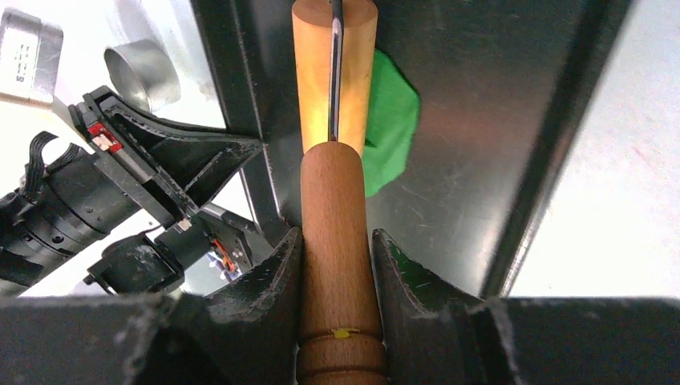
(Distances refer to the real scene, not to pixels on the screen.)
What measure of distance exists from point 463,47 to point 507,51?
0.78 inches

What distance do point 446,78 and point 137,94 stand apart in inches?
11.24

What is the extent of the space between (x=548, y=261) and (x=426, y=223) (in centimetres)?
7.6

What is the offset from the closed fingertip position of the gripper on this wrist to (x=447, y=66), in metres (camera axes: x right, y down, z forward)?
(0.052, -0.079, 0.018)

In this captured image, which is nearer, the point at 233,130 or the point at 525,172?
the point at 525,172

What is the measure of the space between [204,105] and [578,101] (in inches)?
11.04

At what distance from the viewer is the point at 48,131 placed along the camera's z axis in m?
0.19

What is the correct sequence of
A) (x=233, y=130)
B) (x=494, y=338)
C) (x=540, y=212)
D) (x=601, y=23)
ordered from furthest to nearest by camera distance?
1. (x=233, y=130)
2. (x=540, y=212)
3. (x=601, y=23)
4. (x=494, y=338)

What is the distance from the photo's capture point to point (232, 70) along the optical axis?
0.25 m

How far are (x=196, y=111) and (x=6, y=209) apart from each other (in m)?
0.16

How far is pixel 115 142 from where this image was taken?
0.22 metres

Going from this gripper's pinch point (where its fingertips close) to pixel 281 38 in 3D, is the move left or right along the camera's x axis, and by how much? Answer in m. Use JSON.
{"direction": "left", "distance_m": 0.037}

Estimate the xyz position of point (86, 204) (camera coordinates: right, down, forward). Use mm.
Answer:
(-166, 7, 221)

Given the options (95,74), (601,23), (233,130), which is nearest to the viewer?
(601,23)

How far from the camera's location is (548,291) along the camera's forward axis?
215 millimetres

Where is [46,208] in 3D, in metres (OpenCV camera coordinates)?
(-0.186, 0.010, 0.214)

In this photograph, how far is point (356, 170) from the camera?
0.14 m

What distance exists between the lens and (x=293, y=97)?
240 mm

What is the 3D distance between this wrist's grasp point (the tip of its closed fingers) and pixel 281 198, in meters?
0.19

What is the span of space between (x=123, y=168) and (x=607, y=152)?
0.27 meters

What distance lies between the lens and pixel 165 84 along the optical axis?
303 millimetres

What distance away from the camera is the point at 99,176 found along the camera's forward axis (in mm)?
220

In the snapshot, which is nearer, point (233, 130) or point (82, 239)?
point (82, 239)

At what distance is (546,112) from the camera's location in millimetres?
155

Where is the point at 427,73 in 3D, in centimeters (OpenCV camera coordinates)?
(4.3, -6.1, 17.5)

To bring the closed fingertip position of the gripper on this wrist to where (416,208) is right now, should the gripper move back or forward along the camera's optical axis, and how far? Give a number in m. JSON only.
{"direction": "forward", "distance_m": 0.087}
